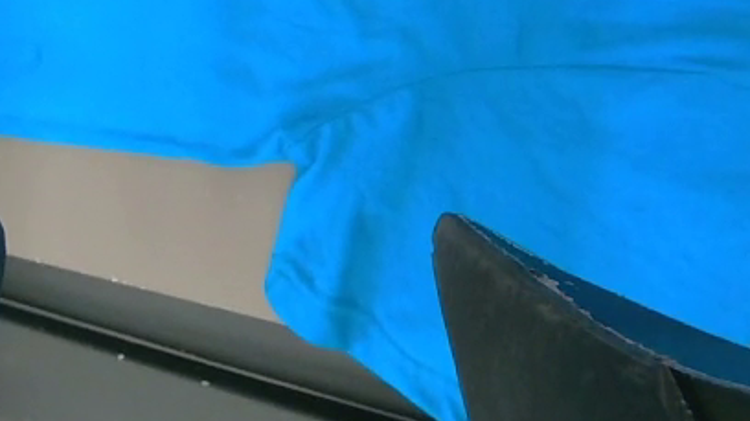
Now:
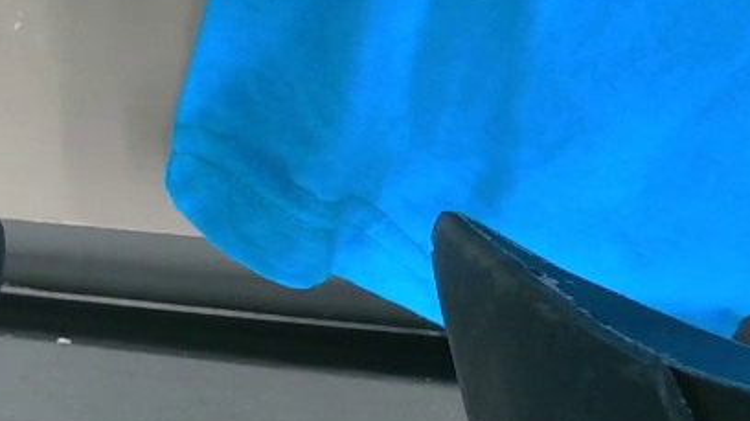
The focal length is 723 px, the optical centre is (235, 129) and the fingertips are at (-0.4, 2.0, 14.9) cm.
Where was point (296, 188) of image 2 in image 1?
[317, 288]
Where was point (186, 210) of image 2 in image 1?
[267, 296]
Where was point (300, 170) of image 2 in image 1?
[318, 278]
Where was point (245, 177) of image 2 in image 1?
[295, 280]
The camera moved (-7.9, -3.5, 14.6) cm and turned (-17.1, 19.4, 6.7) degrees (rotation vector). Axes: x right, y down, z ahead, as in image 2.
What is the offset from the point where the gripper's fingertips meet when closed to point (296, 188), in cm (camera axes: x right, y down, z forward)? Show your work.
Match in image 1: (317, 288)
Lens distortion: small
Without the rotation = (317, 288) rotated by (17.1, -19.4, -6.7) degrees = (74, 73)
Shift in x = 74 − 296 = -222 px
Pixels from centre = 74 − 235 = -161 px
Depth = (focal length × move right − pixels from centre × move ahead) ÷ shift = (723 × (-7.9) − (-161) × 14.6) ÷ (-222) = (-5711.7 − (-2350.6)) ÷ (-222) = -3361.1 ÷ (-222) = 15.1 cm
Right of the camera = (x − centre x) × depth ÷ focal length = (296 − 235) × 15.1 ÷ 723 = 1.3 cm
Down from the camera = (y − centre y) × depth ÷ focal length = (188 − 129) × 15.1 ÷ 723 = 1.2 cm
Offset = (right, down, depth) − fingertips = (1.3, 1.2, 15.1) − (-0.4, 2.0, 14.9) = (1.7, -0.8, 0.2) cm
Between the fingers? maybe
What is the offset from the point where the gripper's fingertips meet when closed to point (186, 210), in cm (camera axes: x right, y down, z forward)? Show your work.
Match in image 1: (267, 296)
Lens distortion: small
Without the rotation = (267, 296) rotated by (17.1, -19.4, -6.7) degrees = (24, 88)
Shift in x = 24 − 186 = -162 px
Pixels from centre = 24 − 235 = -211 px
Depth = (focal length × move right − pixels from centre × move ahead) ÷ shift = (723 × (-7.9) − (-211) × 14.6) ÷ (-162) = (-5711.7 − (-3080.6)) ÷ (-162) = -2631.1 ÷ (-162) = 16.2 cm
Right of the camera = (x − centre x) × depth ÷ focal length = (186 − 235) × 16.2 ÷ 723 = -1.1 cm
Down from the camera = (y − centre y) × depth ÷ focal length = (210 − 129) × 16.2 ÷ 723 = 1.8 cm
Offset = (right, down, depth) − fingertips = (-1.1, 1.8, 16.2) − (-0.4, 2.0, 14.9) = (-0.7, -0.2, 1.3) cm
Between the fingers? maybe
